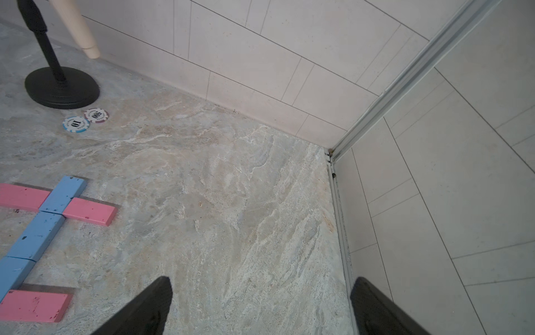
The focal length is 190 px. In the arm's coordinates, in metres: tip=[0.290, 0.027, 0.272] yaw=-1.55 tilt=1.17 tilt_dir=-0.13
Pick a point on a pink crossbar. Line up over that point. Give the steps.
Pink crossbar: pixel (86, 211)
Spot straight below the gripper: (203, 320)
Error right in the picture ≈ -0.210 m
Error up in the picture ≈ 0.124 m
Picture right, in the arm's axes = (cos(yaw), sin(yaw)) = (cos(-1.55), sin(-1.55)) = (0.021, -1.000)
Picture up, in the arm's axes = (-sin(yaw), cos(yaw)) = (1.000, 0.021)
Move = error right × picture right + error up × picture up = -0.210 × (0.021, -1.000) + 0.124 × (1.000, 0.021) = (0.120, 0.213) m
Target = tip + move = (0.290, 0.027) + (0.120, 0.213) = (0.410, 0.240) m
Length of the move = √(0.120² + 0.213²) = 0.244 m
Lined up to begin with (within 0.02 m)? 0.244 ≥ 0.02, so no
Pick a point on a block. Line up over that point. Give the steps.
Block: pixel (69, 189)
Spot straight below the gripper: (203, 320)
Error right in the picture ≈ -0.249 m
Error up in the picture ≈ 0.155 m
Picture right, in the arm's axes = (cos(yaw), sin(yaw)) = (cos(-1.55), sin(-1.55)) = (0.021, -1.000)
Picture up, in the arm's axes = (-sin(yaw), cos(yaw)) = (1.000, 0.021)
Move = error right × picture right + error up × picture up = -0.249 × (0.021, -1.000) + 0.155 × (1.000, 0.021) = (0.150, 0.252) m
Target = tip + move = (0.290, 0.027) + (0.150, 0.252) = (0.440, 0.279) m
Length of the move = √(0.150² + 0.252²) = 0.293 m
Lined up to begin with (within 0.02 m)? 0.293 ≥ 0.02, so no
